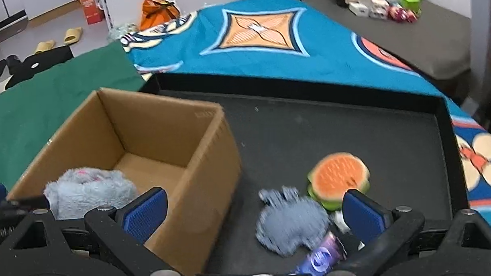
Estimate depth: the grey table leg. Roughly is fine.
357 mm
The black tray — depth? Roughly is fine.
360 mm
Can the hand, opened 110 mm, get around the small blue-grey plush near <292, 226>? (yes/no)
yes
I'd like the distance from the camera to the box. Roughly is fine.
214 mm
